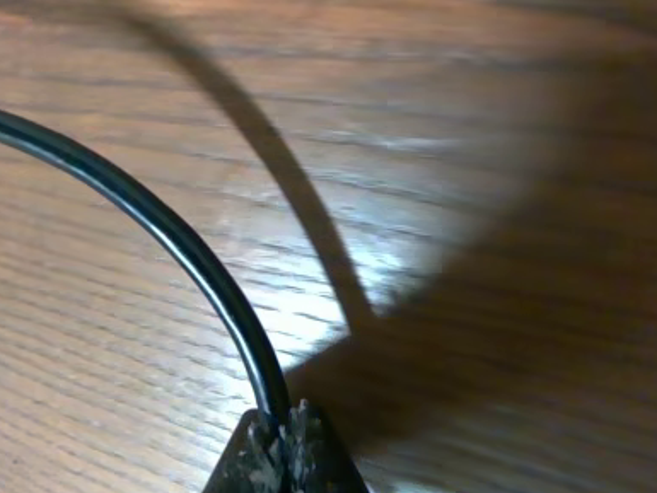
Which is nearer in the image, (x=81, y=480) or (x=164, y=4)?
(x=164, y=4)

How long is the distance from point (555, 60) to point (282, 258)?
0.153ft

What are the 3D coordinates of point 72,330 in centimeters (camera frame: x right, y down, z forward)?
(-5.4, 1.8, 11.2)

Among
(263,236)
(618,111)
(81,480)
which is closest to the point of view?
(618,111)

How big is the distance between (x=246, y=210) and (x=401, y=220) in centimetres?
2.6

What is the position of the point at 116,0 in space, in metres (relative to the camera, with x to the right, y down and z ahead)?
(-0.035, -0.041, 0.091)

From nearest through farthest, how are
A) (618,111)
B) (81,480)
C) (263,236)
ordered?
1. (618,111)
2. (263,236)
3. (81,480)

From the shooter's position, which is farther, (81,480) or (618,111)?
(81,480)

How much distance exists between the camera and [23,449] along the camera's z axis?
12.8 centimetres

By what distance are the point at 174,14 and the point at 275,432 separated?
6.7 centimetres

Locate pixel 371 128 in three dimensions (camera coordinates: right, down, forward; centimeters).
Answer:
(0.6, -1.7, 8.0)

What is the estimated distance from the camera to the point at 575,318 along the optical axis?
76 millimetres

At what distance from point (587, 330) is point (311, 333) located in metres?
0.040

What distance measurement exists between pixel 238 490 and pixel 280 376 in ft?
0.069

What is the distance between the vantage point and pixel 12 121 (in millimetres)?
83

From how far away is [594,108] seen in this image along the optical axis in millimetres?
70

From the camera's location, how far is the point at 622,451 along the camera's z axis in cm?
7.7

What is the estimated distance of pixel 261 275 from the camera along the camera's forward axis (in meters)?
0.092

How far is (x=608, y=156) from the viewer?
0.071 meters

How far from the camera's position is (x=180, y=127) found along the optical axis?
0.300 feet

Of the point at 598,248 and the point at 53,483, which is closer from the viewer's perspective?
the point at 598,248

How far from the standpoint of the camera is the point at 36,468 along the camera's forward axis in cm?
12.8

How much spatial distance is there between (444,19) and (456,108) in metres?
0.011
